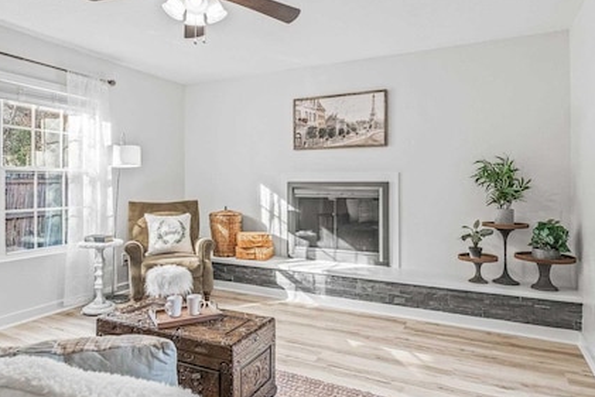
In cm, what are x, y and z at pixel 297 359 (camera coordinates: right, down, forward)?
(-1, 110, 287)

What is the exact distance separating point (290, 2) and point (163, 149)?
2.74 m

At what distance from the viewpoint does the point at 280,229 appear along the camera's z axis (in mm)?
4780

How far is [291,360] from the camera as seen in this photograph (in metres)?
2.85

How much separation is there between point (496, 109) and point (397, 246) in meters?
1.56

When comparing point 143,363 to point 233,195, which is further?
point 233,195

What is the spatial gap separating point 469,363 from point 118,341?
8.25 feet

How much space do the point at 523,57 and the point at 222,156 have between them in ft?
10.9

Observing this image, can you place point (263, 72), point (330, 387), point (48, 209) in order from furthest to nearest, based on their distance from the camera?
point (263, 72)
point (48, 209)
point (330, 387)

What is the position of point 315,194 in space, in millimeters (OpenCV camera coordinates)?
(189, -50, 4573)

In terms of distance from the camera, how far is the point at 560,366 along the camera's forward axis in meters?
2.83

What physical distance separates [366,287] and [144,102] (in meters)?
3.21

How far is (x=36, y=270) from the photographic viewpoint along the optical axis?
363 cm

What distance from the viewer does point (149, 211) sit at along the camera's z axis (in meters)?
4.38

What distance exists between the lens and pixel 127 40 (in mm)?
3621

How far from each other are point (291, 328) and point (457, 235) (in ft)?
5.85

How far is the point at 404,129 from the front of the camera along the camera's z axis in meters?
4.17

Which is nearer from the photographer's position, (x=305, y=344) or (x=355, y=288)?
(x=305, y=344)

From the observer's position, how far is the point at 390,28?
3478 mm

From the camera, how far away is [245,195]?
5.00 metres

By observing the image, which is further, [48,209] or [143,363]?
[48,209]

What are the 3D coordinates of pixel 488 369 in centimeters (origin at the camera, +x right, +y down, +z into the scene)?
(122, 110, 276)

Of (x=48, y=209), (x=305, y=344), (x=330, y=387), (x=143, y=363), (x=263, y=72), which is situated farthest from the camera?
(x=263, y=72)
